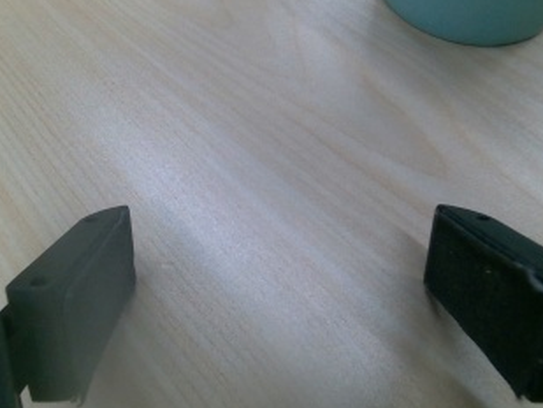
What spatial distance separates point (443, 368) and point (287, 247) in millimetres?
50

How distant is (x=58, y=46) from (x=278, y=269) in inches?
4.76

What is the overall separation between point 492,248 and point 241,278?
6.0 cm

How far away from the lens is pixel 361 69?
0.141 m

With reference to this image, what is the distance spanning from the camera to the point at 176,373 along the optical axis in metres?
0.094

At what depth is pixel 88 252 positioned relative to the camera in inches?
2.69

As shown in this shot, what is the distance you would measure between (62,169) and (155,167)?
0.030 m

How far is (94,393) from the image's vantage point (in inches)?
3.58

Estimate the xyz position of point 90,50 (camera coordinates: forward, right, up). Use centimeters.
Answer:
(14.1, -7.0, 5.9)

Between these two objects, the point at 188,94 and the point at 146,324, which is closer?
the point at 146,324

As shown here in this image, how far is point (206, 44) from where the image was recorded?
14.4 centimetres

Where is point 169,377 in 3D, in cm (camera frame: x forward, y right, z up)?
(9.4, -2.6, -4.3)

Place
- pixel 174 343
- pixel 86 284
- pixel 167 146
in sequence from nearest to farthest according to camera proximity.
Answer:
1. pixel 86 284
2. pixel 174 343
3. pixel 167 146

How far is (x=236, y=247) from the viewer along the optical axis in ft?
0.359

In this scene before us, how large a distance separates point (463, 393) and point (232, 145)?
0.093m

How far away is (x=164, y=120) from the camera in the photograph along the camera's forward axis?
0.128 meters

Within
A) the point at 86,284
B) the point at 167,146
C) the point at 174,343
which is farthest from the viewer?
the point at 167,146

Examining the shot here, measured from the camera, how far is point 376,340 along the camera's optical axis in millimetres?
100

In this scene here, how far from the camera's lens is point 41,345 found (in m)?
0.059

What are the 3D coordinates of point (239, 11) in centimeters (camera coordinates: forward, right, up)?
(15.3, -1.3, 7.8)

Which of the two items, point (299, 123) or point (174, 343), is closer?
point (174, 343)

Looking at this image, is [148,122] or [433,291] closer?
[433,291]

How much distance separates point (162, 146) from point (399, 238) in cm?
7.9
